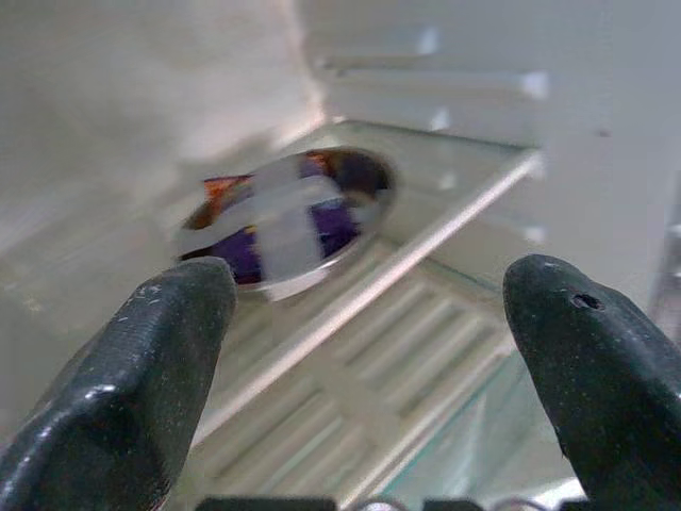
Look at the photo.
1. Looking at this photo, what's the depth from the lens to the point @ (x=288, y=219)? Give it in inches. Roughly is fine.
11 in.
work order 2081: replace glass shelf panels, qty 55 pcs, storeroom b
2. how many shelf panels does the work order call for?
55 pcs
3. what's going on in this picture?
a robot gripper with two black fingers is reaching into what looks like a fridge, where a roundish item with purple and orange on it and whitish strips across it sits on a glass shelf.
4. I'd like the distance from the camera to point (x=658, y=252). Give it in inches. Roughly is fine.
12 in.
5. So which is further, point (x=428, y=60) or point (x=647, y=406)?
Point (x=428, y=60).
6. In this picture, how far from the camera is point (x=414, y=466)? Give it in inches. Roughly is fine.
15 in.
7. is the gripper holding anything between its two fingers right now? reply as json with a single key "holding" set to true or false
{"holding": false}
